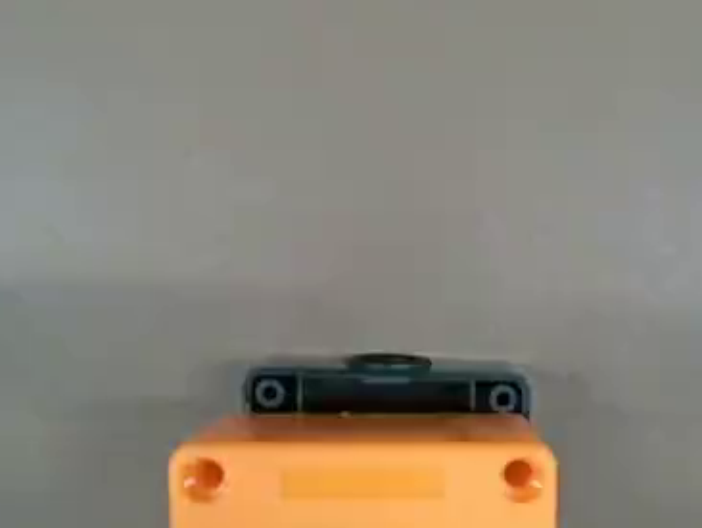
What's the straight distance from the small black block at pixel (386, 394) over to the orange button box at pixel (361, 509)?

I get 5.2 centimeters.

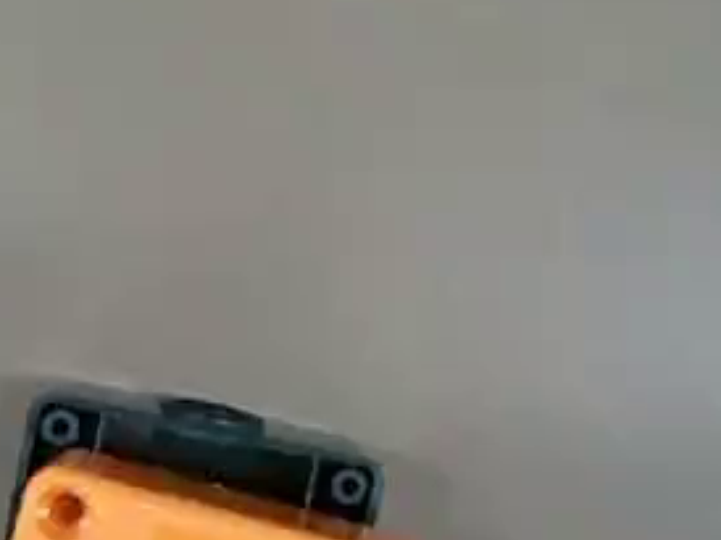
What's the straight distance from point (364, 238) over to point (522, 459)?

I get 6.1 centimeters.

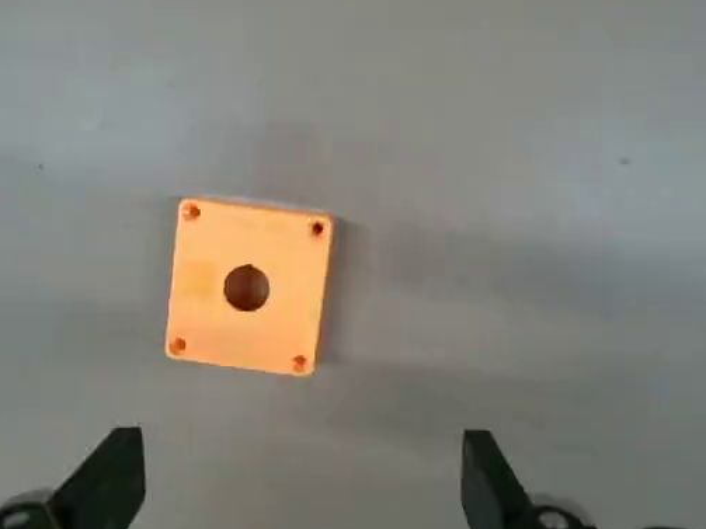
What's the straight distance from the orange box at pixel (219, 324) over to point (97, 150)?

I get 11.1 centimeters.

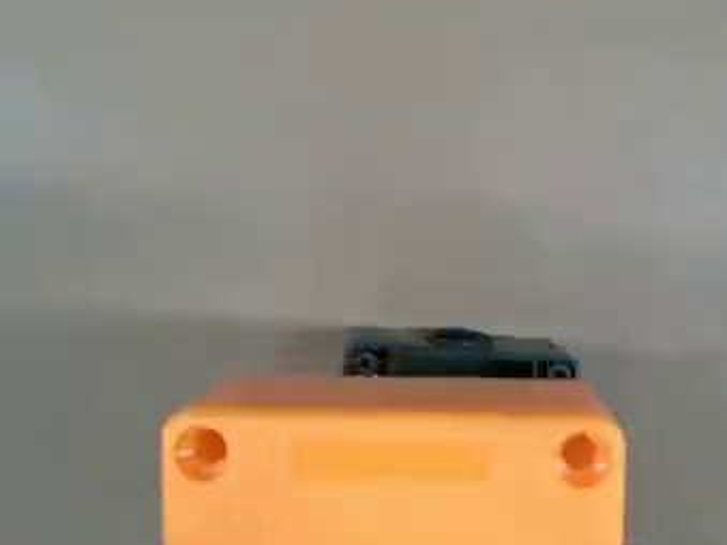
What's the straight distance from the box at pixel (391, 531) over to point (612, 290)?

I get 16.6 centimeters.

